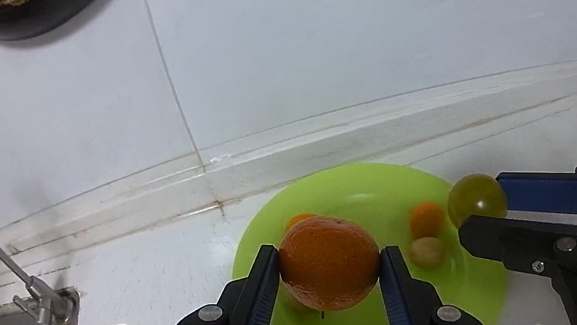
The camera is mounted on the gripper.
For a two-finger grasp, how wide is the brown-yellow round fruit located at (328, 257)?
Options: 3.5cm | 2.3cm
3.5cm
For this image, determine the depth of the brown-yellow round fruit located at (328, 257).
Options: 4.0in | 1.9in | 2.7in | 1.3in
4.0in
